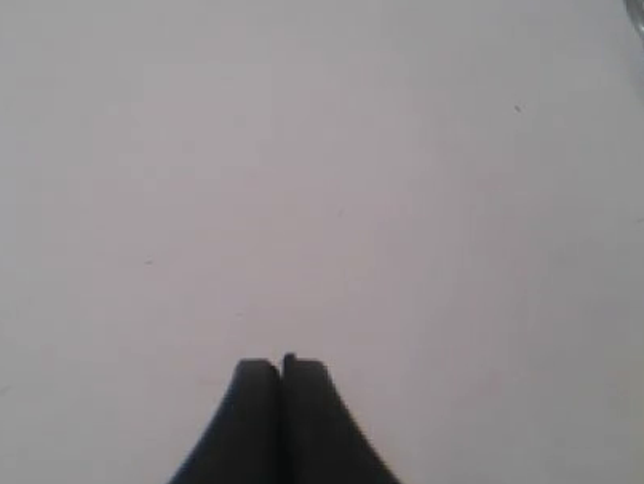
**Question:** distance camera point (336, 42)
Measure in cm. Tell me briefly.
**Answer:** The depth is 46.9 cm.

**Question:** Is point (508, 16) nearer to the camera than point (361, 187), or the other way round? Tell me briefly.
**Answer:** Going with point (361, 187).

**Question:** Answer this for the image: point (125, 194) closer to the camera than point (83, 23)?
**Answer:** yes

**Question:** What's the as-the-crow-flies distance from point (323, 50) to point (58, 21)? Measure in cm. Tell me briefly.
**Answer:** Close to 17.7 cm.

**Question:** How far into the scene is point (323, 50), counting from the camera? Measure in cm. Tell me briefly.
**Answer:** 46.3 cm.

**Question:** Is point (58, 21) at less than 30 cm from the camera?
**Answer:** no

